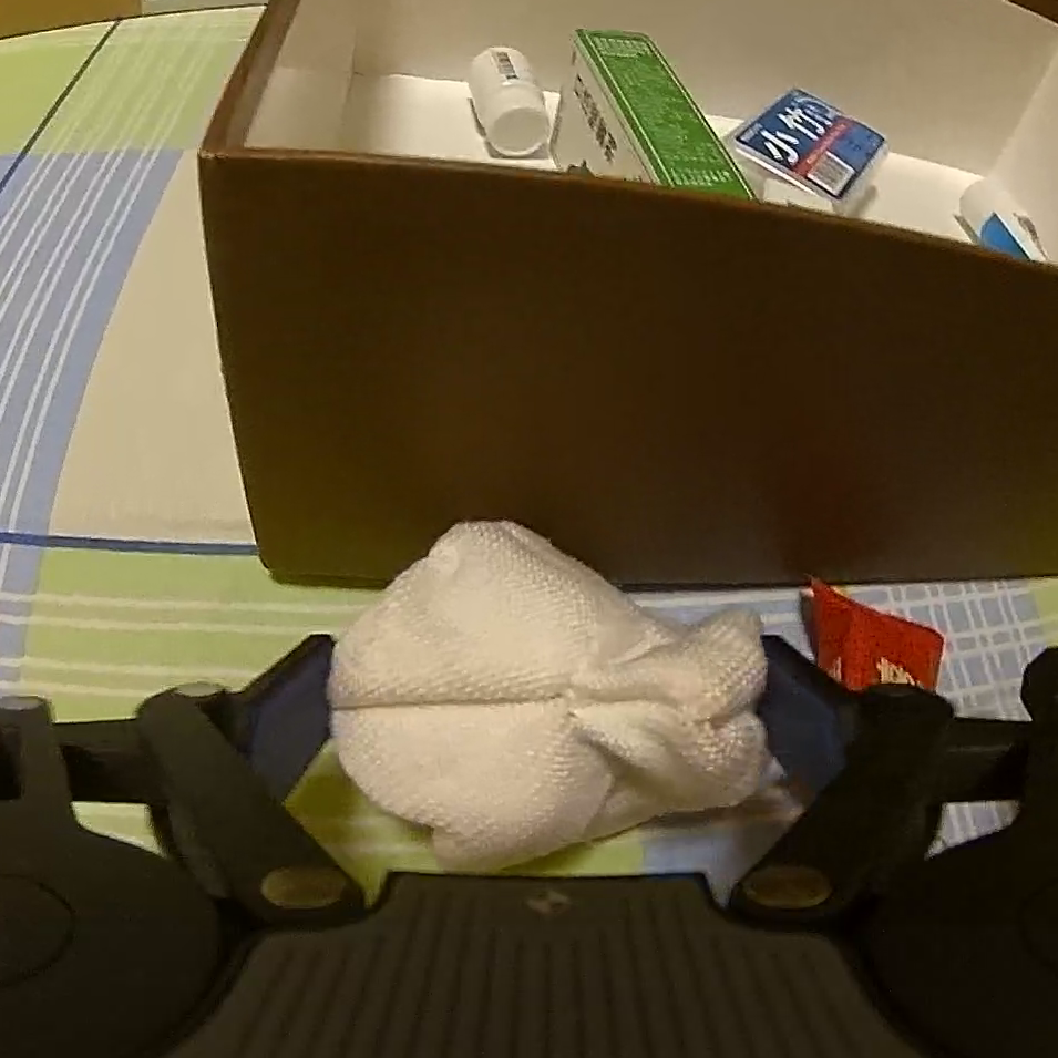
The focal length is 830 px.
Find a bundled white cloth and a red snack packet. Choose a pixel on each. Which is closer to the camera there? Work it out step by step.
Bundled white cloth: at (511, 708), depth ≈ 12.7 cm
Red snack packet: at (861, 648), depth ≈ 18.6 cm
Comparison: 12.7 < 18.6
Answer: bundled white cloth
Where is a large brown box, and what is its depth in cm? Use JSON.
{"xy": [682, 383], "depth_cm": 14.4}
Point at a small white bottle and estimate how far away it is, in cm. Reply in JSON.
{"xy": [504, 89], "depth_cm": 29.9}
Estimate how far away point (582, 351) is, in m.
0.136
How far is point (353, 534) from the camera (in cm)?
17.8
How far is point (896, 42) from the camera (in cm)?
32.7
